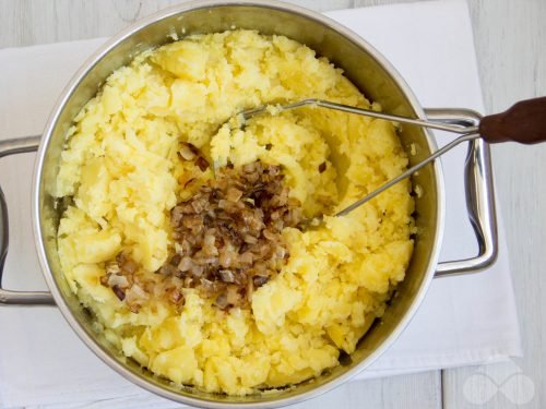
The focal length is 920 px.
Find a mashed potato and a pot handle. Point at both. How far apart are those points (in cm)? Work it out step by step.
Mashed potato: pixel (150, 188), depth ≈ 54.0 cm
Pot handle: pixel (0, 224), depth ≈ 52.4 cm
Offset in the image plane ≈ 8.7 cm
Depth offset = 54.0 - 52.4 = 1.6 cm
Distance = √(offset in the image plane² + depth offset²) = √(8.7² + 1.6²) = 8.8 cm
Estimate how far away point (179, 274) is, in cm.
54.2
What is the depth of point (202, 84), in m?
0.55
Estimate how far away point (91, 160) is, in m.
0.55
